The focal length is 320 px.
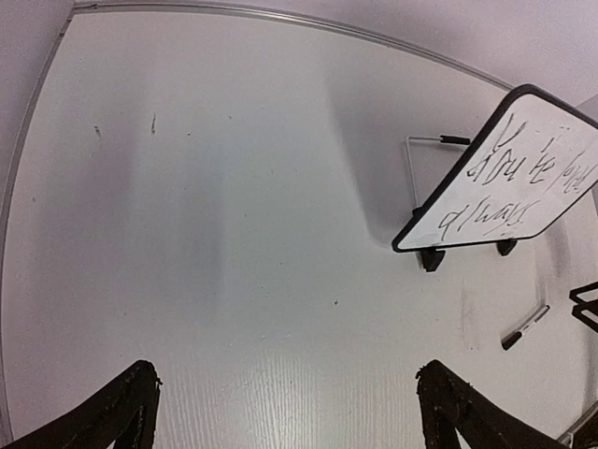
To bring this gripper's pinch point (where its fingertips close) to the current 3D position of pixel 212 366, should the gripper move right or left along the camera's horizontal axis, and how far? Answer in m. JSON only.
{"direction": "left", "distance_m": 0.072}

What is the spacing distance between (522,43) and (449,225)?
1.571 ft

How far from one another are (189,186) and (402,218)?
0.239m

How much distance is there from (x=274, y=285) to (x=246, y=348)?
65 millimetres

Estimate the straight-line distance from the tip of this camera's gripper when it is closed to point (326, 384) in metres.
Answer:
0.224

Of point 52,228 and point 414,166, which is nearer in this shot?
point 52,228

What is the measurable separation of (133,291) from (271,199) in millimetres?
162

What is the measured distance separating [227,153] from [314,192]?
100 millimetres

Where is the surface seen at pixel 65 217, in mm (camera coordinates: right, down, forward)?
(-221, -1, 259)

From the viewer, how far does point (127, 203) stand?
28.0cm

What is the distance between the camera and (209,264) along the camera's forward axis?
0.287 meters

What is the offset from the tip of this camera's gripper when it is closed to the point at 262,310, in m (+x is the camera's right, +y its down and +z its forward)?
(-0.027, 0.033, 0.195)

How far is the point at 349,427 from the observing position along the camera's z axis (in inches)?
10.92

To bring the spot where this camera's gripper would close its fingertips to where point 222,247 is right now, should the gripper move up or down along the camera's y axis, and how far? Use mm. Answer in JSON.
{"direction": "up", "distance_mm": 25}

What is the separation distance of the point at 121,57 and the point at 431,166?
421 millimetres

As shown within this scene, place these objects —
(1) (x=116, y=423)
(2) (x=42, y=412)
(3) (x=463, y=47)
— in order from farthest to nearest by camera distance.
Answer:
(3) (x=463, y=47) > (2) (x=42, y=412) > (1) (x=116, y=423)

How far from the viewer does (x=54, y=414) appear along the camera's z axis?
20.5cm

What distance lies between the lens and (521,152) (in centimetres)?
21.1

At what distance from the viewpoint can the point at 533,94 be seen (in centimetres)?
16.1

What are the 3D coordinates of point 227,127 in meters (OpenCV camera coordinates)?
(-0.068, -0.098, 0.329)

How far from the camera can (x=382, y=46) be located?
1.434ft

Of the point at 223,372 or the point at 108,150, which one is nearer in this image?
the point at 223,372

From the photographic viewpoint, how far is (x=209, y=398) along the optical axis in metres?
0.254

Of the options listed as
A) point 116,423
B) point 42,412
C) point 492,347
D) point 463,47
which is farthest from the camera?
point 463,47

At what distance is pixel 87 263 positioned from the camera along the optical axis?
10.03 inches

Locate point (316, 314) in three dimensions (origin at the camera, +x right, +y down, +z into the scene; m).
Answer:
(0.025, 0.094, 0.301)

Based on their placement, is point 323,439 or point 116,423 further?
point 323,439
